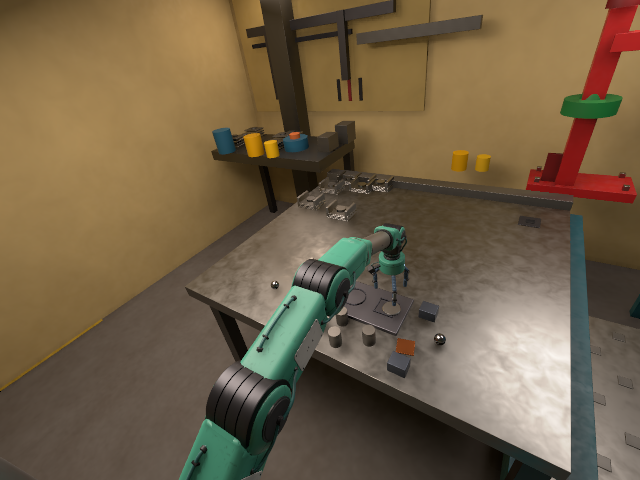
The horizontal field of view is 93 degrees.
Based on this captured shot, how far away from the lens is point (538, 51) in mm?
2139

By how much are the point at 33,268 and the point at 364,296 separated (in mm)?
2587

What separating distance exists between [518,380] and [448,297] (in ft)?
1.398

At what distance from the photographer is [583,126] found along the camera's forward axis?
1788 millimetres

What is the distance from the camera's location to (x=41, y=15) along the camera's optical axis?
209.5 centimetres

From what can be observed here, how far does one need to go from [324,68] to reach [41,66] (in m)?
2.240

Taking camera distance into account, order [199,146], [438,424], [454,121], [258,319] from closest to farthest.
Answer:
1. [258,319]
2. [438,424]
3. [454,121]
4. [199,146]

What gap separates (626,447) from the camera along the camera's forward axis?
55.80 inches

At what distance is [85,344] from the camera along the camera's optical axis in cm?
261.1

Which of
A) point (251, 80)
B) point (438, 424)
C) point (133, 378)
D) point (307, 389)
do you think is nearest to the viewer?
point (438, 424)

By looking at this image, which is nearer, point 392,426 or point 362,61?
point 392,426

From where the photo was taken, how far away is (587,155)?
2.294 m

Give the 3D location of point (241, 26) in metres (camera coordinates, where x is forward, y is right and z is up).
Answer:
(3.268, -0.843, 2.293)

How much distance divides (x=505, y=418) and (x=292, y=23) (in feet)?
10.881

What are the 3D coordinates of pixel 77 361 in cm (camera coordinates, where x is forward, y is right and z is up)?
(246.8, -196.7, -98.6)

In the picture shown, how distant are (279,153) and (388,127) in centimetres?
110.8

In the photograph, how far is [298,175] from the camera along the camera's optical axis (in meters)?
3.695

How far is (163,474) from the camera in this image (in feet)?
5.626

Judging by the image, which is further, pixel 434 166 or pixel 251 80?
pixel 251 80

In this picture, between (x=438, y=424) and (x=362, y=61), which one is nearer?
(x=438, y=424)

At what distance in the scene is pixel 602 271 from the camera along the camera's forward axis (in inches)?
100.01

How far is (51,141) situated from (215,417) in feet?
9.016

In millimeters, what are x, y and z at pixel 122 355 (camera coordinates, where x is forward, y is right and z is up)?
(2460, -1597, -934)
